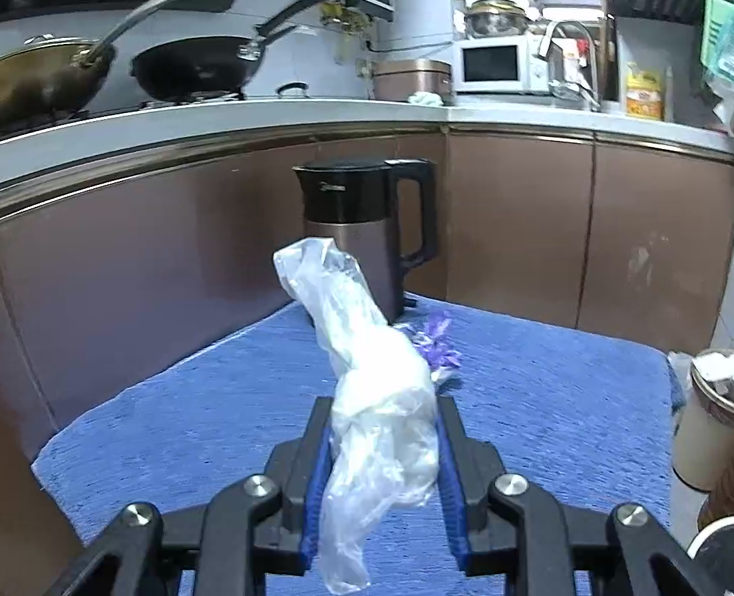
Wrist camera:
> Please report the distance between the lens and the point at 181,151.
I'd estimate 47.7cm.
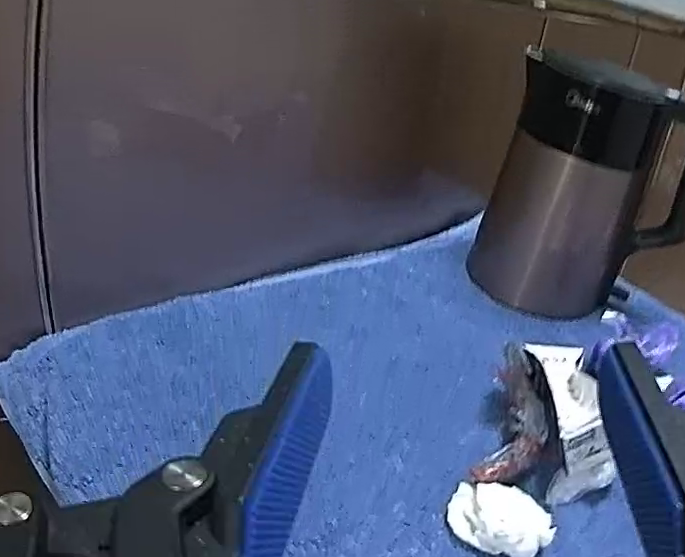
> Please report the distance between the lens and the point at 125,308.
I'd estimate 47.6cm.
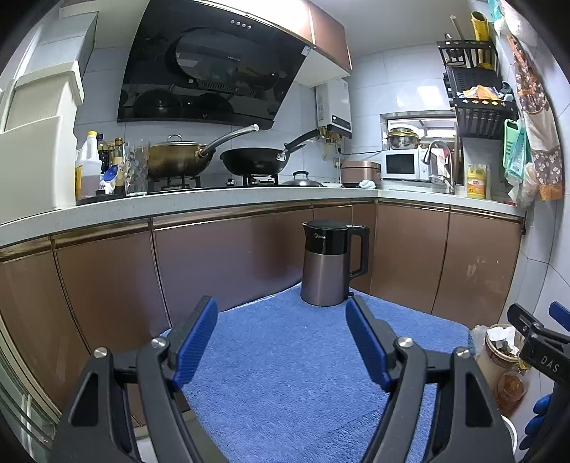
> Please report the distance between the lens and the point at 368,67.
I'd estimate 143.2cm.
